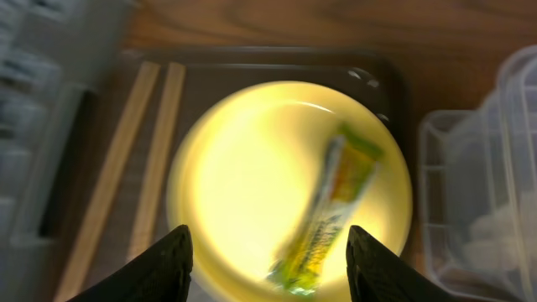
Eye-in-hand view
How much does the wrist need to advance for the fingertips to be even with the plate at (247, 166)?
Approximately 14.0cm

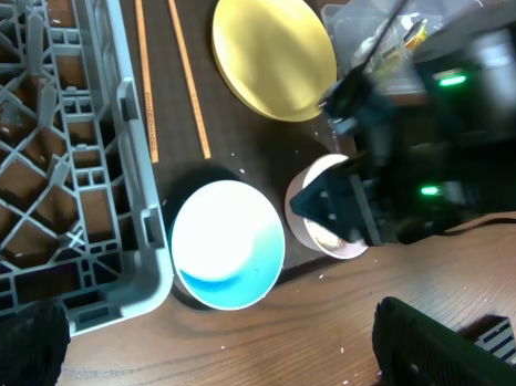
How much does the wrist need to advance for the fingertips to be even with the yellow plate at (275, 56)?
Approximately 41.3cm

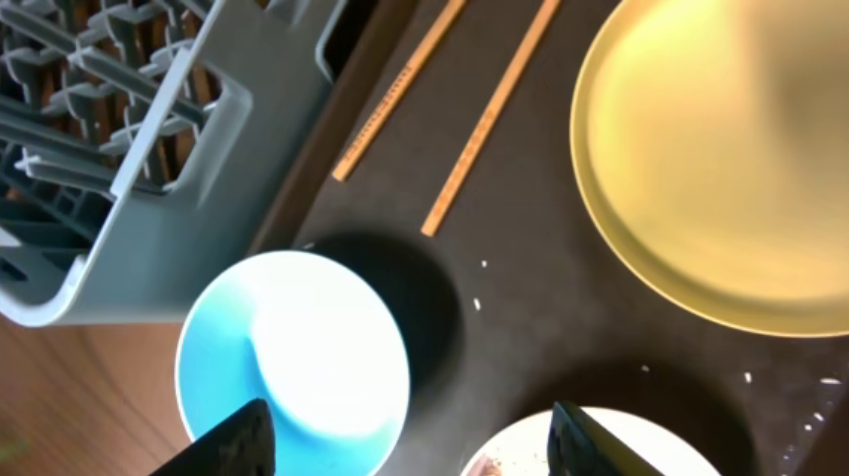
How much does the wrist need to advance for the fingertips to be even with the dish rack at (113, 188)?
Approximately 11.4cm

